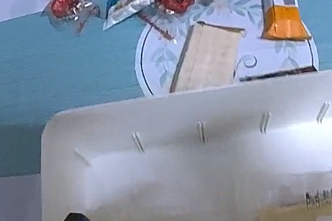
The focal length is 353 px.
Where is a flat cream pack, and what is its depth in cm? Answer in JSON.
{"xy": [210, 56], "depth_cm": 37.2}
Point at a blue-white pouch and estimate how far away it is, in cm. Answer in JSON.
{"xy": [129, 1], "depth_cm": 38.1}
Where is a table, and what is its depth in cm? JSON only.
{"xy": [0, 93], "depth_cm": 37.3}
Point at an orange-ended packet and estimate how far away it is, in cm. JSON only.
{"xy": [284, 13], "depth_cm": 39.1}
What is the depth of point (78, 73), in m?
0.382
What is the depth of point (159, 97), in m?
0.265
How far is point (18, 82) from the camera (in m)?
0.379
